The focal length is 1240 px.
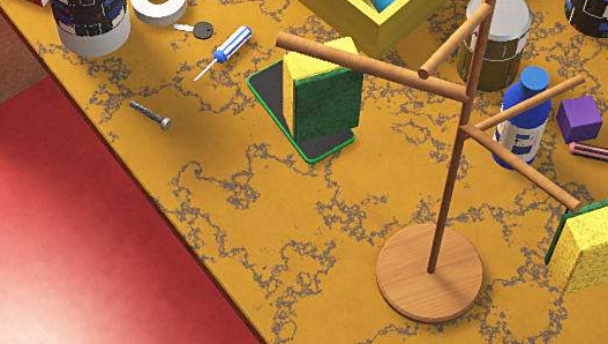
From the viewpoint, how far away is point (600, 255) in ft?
3.373

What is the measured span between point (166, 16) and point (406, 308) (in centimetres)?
47.2

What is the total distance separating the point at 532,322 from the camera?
1328mm

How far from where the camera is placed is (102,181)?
8.150 feet

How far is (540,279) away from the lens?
1.354m

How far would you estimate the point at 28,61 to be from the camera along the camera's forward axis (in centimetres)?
253.3

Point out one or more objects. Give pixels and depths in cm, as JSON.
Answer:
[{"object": "cube", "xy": [578, 119], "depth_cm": 141.5}, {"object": "can", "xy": [498, 43], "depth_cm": 138.9}]

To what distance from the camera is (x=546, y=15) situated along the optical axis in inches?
60.48

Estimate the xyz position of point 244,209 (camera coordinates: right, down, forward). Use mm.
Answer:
(-67, 42, 1396)

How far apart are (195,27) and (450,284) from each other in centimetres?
45.4

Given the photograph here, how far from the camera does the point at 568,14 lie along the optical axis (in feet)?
4.984

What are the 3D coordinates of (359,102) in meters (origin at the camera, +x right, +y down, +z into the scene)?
(0.050, -0.063, 1.114)

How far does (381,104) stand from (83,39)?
14.12 inches

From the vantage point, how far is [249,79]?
147.5 cm
